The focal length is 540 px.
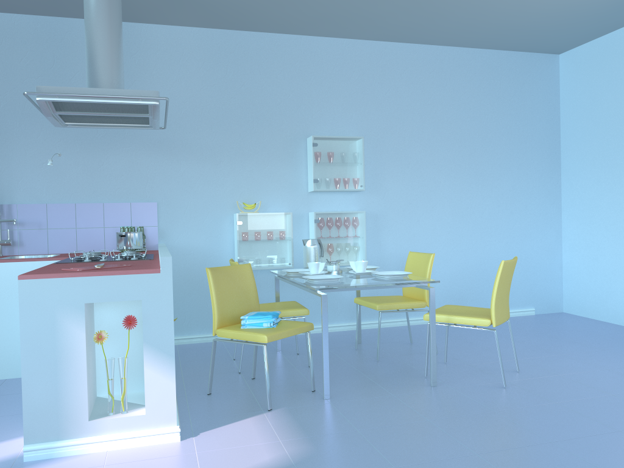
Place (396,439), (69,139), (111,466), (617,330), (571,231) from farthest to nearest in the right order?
(571,231) > (617,330) > (69,139) > (396,439) > (111,466)

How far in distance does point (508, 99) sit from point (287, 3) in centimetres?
239

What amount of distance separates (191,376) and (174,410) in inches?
39.8

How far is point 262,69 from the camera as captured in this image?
4422 mm

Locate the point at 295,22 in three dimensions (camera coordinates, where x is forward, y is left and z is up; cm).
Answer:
(423, 13, 165)

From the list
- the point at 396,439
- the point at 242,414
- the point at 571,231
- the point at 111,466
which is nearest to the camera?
the point at 111,466

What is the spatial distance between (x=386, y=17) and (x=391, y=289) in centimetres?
224

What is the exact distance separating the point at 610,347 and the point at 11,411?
381cm

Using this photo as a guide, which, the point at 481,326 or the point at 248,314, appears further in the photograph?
the point at 481,326

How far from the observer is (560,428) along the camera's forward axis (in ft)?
7.79

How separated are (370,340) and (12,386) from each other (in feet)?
8.06

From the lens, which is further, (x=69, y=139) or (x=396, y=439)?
(x=69, y=139)

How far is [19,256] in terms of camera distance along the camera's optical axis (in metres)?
3.83

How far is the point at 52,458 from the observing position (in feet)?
7.20

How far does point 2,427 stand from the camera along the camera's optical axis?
2556 millimetres

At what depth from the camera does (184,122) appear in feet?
14.0

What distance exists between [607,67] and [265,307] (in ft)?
11.8

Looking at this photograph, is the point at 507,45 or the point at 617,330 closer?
the point at 617,330

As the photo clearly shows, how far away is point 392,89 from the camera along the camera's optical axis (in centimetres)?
475

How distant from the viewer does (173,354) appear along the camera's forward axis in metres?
2.34

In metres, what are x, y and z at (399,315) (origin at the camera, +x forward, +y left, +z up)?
(4.79, -0.78, -0.72)

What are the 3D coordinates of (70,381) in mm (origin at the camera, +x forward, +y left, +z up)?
(2228, 993, -609)

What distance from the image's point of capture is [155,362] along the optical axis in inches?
91.3
